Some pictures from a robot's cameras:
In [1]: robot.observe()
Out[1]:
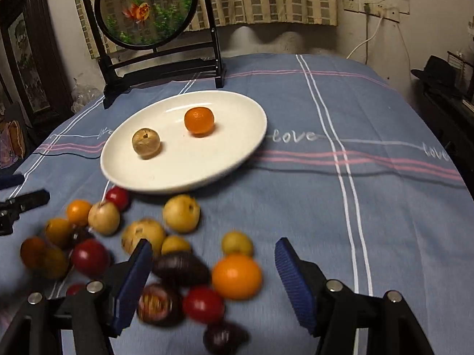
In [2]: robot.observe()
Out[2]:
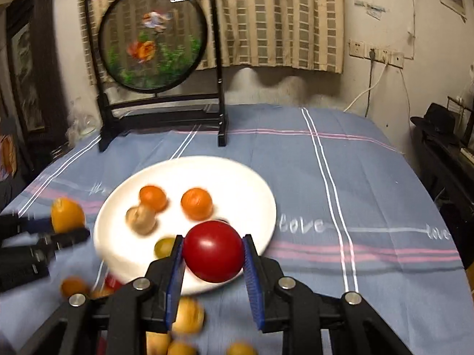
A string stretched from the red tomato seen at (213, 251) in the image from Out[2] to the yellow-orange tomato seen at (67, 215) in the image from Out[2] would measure 6.0 inches.
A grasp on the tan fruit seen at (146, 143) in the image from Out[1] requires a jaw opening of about 1.7 inches.
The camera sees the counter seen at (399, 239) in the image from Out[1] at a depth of 6.4 inches.
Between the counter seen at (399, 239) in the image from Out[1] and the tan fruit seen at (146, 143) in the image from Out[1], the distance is 13.7 inches.
